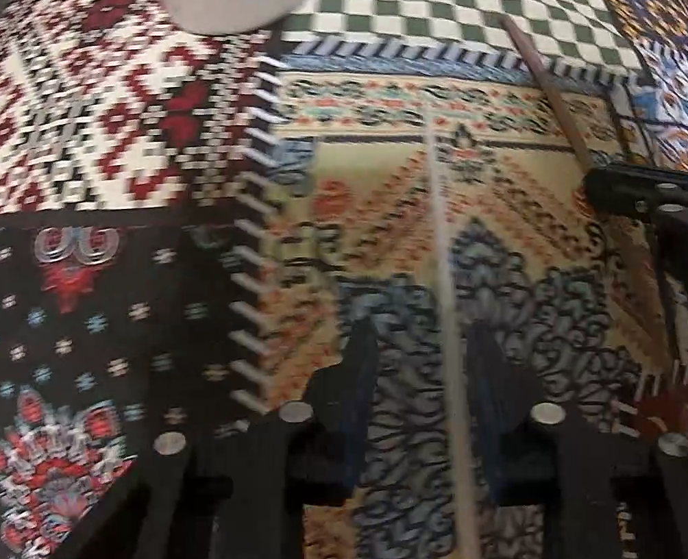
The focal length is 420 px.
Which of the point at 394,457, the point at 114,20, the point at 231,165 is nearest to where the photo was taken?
the point at 394,457

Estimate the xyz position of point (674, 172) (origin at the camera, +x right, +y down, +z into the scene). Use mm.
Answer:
(141, -43, 136)

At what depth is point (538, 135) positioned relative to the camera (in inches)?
6.59

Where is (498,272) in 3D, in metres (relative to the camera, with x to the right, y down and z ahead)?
(0.057, -0.002, 0.150)

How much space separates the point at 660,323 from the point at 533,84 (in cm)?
13.1

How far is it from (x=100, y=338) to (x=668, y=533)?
172 mm

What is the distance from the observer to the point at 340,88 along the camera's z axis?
16.9 cm

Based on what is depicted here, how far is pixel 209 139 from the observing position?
0.526 feet

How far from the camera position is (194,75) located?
0.169 metres

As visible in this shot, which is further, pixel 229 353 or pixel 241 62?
pixel 241 62

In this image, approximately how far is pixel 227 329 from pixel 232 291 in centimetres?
1.4

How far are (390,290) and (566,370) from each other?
7.4 centimetres

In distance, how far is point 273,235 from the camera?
5.95 inches

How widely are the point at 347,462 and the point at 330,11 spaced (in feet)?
0.654

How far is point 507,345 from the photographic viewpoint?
5.64 inches

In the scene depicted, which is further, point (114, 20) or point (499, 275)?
point (114, 20)

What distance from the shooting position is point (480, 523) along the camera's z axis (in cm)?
12.6

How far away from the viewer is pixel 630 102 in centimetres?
17.7

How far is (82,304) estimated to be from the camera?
0.464ft

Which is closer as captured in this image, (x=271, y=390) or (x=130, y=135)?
(x=271, y=390)

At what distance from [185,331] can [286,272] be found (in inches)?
1.67

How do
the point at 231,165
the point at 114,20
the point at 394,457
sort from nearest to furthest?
the point at 394,457, the point at 231,165, the point at 114,20

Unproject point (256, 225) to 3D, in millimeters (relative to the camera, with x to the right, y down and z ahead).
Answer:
(-32, -19, 152)
